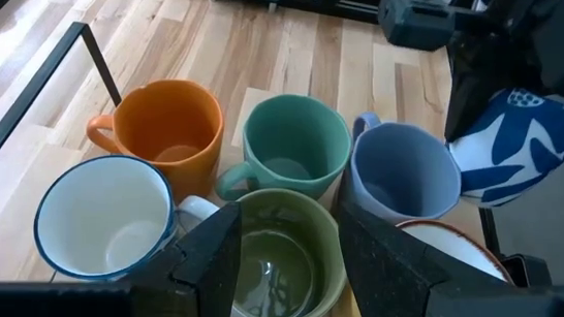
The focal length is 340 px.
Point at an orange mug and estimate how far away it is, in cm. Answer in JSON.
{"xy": [164, 122], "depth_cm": 31.0}
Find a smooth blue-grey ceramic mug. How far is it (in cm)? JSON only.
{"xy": [403, 173], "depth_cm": 31.4}
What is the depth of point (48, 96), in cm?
44.5
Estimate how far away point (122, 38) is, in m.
0.52
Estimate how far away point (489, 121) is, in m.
0.24
